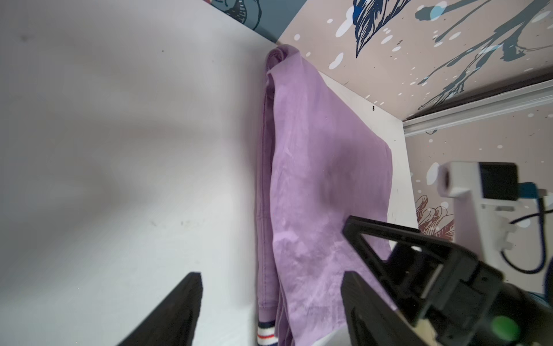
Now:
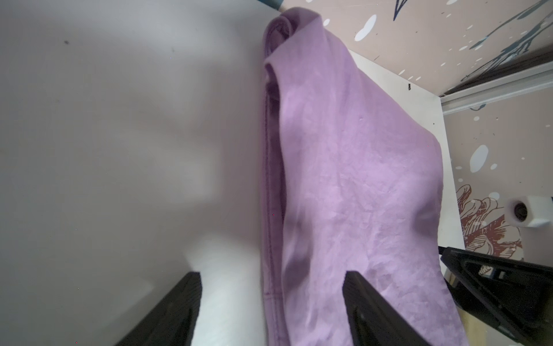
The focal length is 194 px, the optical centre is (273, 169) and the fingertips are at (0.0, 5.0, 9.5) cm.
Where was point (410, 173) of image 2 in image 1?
[365, 169]
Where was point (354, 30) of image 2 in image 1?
[328, 61]
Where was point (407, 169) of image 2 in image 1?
[362, 165]
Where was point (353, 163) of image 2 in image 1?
[319, 147]
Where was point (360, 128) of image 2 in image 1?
[325, 125]
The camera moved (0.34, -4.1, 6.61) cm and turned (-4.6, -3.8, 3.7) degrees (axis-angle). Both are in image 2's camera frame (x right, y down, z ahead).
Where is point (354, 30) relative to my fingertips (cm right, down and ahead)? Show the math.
In image 1: (328, 61)
Lens distortion: small
Without the rotation = (328, 61) rotated by (4.6, 3.8, -3.7) degrees = (337, 33)
Shift in x = 337 - 354 = -17 px
Pixels from centre = 337 - 273 = 64 px
Depth = (focal length * move right - pixels from centre * move ahead) / shift = (194 * 0.34 - 64 * 6.61) / (-17) = (65.96 - 423.04) / (-17) = -357.08 / (-17) = 21.0 cm
Right of the camera ~ 8.7 cm
Down from the camera ~ -14.1 cm
Offset = (right, down, depth) - fingertips = (8.7, -14.1, 21.0) - (0.0, 5.0, 9.5) = (8.7, -19.1, 11.5) cm
If I closed now, would that point be between the fingertips? no
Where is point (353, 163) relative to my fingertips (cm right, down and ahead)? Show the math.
In image 1: (319, 147)
Lens distortion: small
Without the rotation = (319, 147) rotated by (4.6, 3.8, -3.7) degrees = (331, 127)
Shift in y = 127 - 163 = -36 px
Pixels from centre = 127 - 169 = -42 px
Depth = (focal length * move down - pixels from centre * move ahead) / shift = (194 * (-4.1) - (-42) * 6.61) / (-36) = (-795.4 - (-277.62)) / (-36) = -517.78 / (-36) = 14.4 cm
Right of the camera = (x - centre x) * depth / focal length = (353 - 273) * 14.4 / 194 = 5.9 cm
Down from the camera = (y - centre y) * depth / focal length = (163 - 169) * 14.4 / 194 = -0.4 cm
Offset = (right, down, depth) - fingertips = (5.9, -0.4, 14.4) - (0.0, 5.0, 9.5) = (5.9, -5.4, 4.9) cm
If I closed now, would that point be between the fingertips? no
